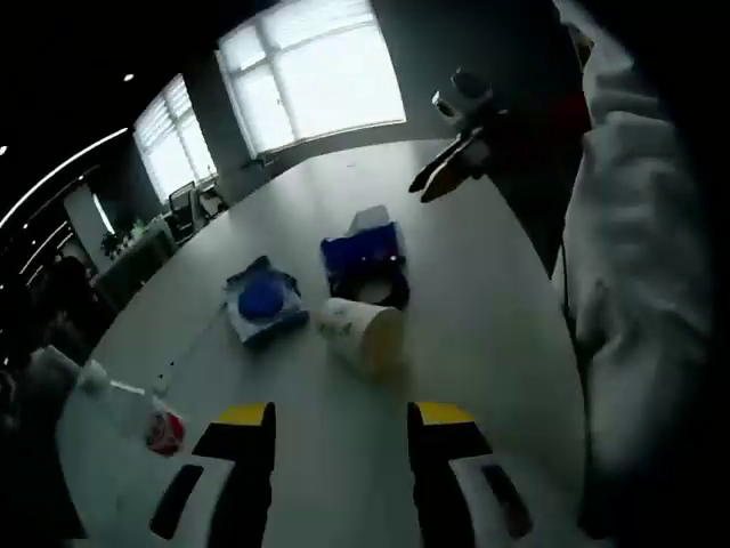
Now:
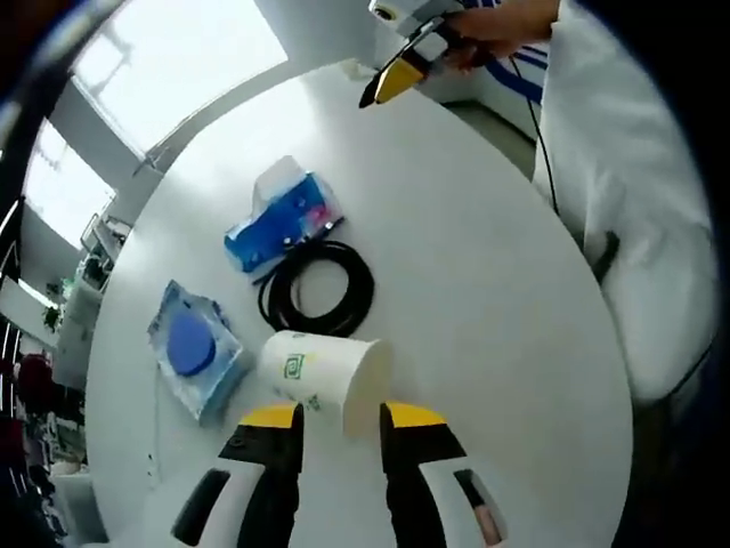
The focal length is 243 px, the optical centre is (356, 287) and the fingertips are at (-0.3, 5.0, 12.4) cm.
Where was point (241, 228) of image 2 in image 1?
[336, 239]
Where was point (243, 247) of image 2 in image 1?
[333, 252]
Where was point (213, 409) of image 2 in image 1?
[262, 336]
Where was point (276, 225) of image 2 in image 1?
[360, 246]
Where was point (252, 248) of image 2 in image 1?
[339, 255]
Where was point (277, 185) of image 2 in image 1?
[370, 221]
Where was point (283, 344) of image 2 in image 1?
[334, 303]
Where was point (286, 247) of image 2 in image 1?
[361, 262]
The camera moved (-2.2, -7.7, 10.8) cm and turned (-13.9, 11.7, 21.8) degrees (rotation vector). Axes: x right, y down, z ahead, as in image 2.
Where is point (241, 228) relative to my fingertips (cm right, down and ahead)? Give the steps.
Match in image 1: (336, 239)
Lens distortion: too large to triangulate
Estimated depth ≈ 25.7 cm
Right of the camera ≈ -13.5 cm
Down from the camera ≈ -6.9 cm
From the fingertips = (right, down, depth) - fingertips = (-13.5, -6.9, 25.7) - (-0.3, 5.0, 12.4) = (-13.2, -11.9, 13.3) cm
Between the fingers? no
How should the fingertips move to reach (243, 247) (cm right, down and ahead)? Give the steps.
Match in image 1: (333, 252)
Lens distortion: small
Corrected for the turn = (333, 252) rotated by (13.9, -11.7, -21.8) degrees = (254, 209)
Shift in y = 209 - 247 = -38 px
Pixels from centre = 209 - 287 = -78 px
Depth = (focal length · move down - pixels from centre · move ahead) / shift = (243 · (-7.7) - (-78) · 10.8) / (-38) = (-1871.1 - (-842.4)) / (-38) = -1028.7 / (-38) = 27.1 cm
Right of the camera ≈ -13.7 cm
Down from the camera ≈ -4.9 cm
From the fingertips = (right, down, depth) - fingertips = (-13.7, -4.9, 27.1) - (-0.3, 5.0, 12.4) = (-13.4, -9.9, 14.7) cm
Between the fingers? no
